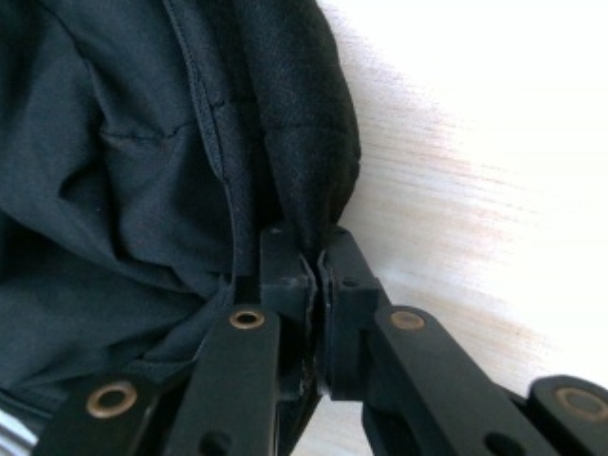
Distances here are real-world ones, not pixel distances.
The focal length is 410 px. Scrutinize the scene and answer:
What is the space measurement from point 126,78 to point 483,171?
10.3 centimetres

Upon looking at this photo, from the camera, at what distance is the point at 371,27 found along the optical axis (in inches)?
5.12

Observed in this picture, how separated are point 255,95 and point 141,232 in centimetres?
5.3

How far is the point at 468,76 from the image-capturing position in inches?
4.90

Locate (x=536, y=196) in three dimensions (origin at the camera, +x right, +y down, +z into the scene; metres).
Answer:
(0.066, -0.009, 0.124)

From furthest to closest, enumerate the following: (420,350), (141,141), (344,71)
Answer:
(344,71), (141,141), (420,350)

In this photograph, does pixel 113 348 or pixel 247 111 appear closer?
pixel 247 111

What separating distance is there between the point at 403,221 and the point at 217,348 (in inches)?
3.49

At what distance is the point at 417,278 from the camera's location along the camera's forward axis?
138 mm

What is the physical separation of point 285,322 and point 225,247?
0.97 inches

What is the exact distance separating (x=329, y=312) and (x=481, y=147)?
3.06 inches

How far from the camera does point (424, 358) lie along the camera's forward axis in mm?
63

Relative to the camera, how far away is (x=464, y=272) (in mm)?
133

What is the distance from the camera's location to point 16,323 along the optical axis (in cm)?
11.5

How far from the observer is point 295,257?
0.279 feet

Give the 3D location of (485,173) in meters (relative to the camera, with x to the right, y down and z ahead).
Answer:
(0.053, -0.016, 0.127)

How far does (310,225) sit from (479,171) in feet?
0.22

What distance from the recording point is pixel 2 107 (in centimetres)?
11.2

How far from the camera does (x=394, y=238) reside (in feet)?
0.45

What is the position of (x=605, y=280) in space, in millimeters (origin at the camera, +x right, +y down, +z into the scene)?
(83, 15, 122)

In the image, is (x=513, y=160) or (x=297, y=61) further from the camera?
(x=513, y=160)

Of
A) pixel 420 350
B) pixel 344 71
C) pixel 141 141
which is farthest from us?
pixel 344 71
